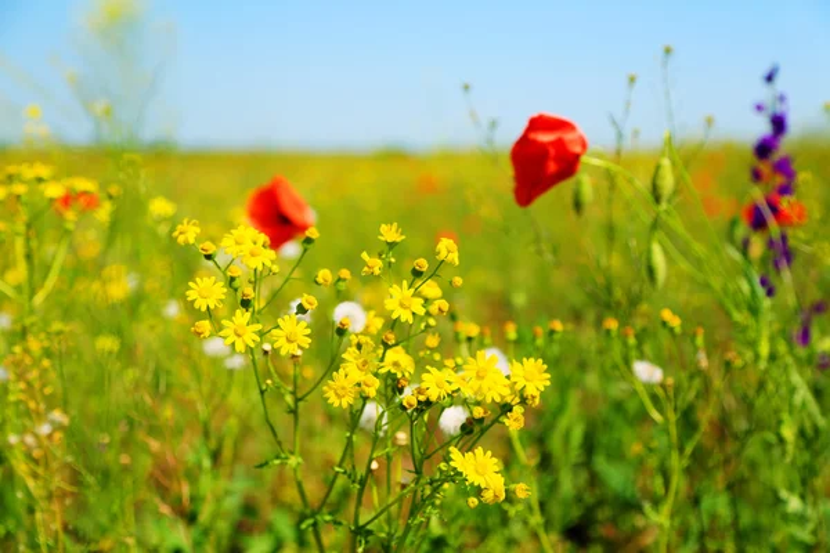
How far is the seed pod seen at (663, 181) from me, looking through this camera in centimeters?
56.6 cm.
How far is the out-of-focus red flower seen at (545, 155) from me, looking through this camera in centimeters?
55.4 cm.
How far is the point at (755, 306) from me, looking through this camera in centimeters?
58.0 cm.
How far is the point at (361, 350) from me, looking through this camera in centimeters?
45.1 cm.
